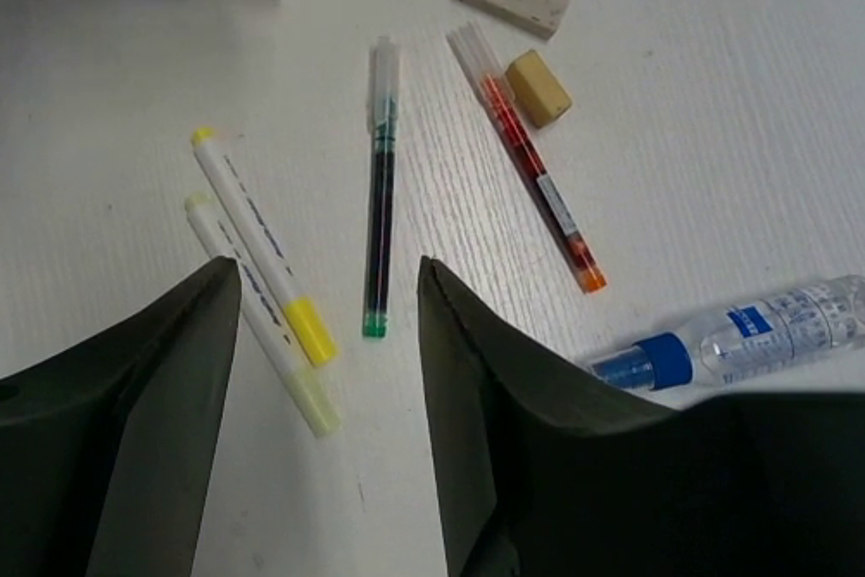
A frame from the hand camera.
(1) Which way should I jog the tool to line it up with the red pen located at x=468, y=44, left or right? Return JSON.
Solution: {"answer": "right"}
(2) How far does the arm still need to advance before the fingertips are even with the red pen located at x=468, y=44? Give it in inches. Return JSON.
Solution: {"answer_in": 7.3}
